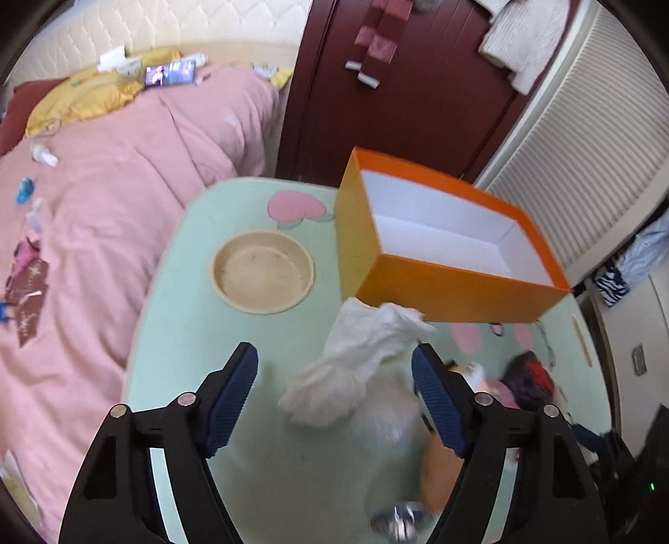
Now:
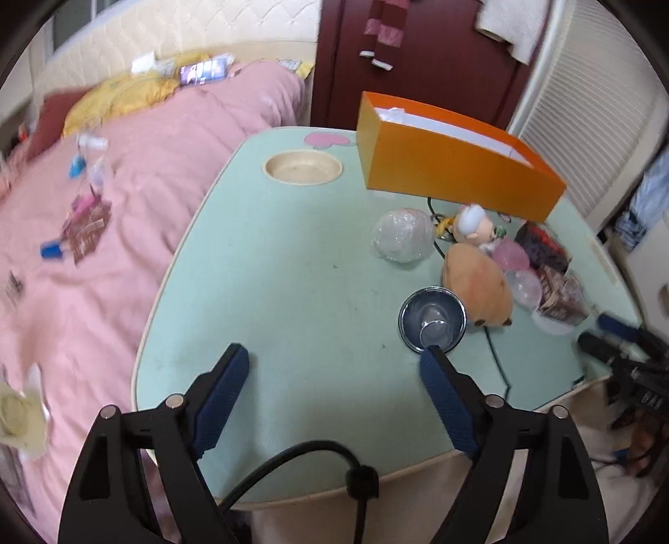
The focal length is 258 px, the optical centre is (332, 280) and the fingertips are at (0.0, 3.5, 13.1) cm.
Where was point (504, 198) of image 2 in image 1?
[501, 312]
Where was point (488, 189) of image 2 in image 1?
[485, 305]
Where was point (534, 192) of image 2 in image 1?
[533, 301]
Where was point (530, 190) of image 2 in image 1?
[529, 300]
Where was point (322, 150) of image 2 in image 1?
[290, 231]
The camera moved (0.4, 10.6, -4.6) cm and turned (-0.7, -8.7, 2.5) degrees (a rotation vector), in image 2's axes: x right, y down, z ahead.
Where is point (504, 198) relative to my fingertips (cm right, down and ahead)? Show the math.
Match in image 1: (501, 312)
Lens distortion: too large to triangulate
Estimated depth ≈ 21.5 cm
Right of the camera ≈ 18.0 cm
Down from the camera ≈ -8.6 cm
From the fingertips = (right, down, depth) − fingertips = (18.0, -8.6, 21.5) − (0.0, 3.5, 13.1) = (18.0, -12.1, 8.4) cm
If I closed now, would that point be between the fingertips? no
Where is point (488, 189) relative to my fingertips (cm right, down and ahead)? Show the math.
Match in image 1: (485, 305)
Lens distortion: too large to triangulate
Estimated depth ≈ 20.8 cm
Right of the camera ≈ 15.4 cm
Down from the camera ≈ -9.0 cm
From the fingertips = (right, down, depth) − fingertips = (15.4, -9.0, 20.8) − (0.0, 3.5, 13.1) = (15.4, -12.5, 7.7) cm
If I closed now, would that point be between the fingertips? no
